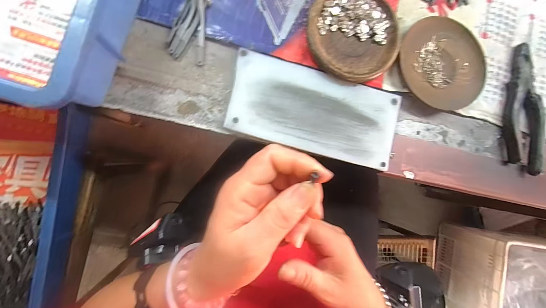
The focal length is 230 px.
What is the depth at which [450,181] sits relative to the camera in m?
0.292

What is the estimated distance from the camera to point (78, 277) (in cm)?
42.3

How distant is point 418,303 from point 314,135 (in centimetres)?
62.8

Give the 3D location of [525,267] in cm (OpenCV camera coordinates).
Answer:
(85.0, 38.3, 77.8)

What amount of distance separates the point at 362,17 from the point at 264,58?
12.8cm

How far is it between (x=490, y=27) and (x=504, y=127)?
5.41 inches

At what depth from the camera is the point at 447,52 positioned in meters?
0.299

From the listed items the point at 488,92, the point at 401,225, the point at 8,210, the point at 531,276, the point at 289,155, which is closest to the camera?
the point at 289,155

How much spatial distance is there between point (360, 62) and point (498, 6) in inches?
9.16

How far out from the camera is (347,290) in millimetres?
215

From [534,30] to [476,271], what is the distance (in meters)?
0.864

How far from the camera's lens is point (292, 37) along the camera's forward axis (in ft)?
0.904

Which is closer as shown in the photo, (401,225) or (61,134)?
(61,134)

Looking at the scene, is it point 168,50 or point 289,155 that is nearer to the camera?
point 289,155

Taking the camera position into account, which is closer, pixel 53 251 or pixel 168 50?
pixel 168 50

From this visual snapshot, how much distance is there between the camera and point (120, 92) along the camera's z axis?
0.244 meters

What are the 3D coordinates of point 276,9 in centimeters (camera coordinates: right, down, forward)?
(0.4, -17.1, 27.3)

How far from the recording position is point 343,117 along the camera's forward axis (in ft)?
0.882

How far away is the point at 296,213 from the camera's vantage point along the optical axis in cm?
15.5

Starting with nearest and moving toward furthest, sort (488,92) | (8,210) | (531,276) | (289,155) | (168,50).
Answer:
1. (289,155)
2. (168,50)
3. (488,92)
4. (8,210)
5. (531,276)

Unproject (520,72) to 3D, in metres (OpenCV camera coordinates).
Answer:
(0.326, -0.107, 0.304)

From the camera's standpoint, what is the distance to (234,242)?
0.496ft

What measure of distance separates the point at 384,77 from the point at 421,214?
0.999 meters
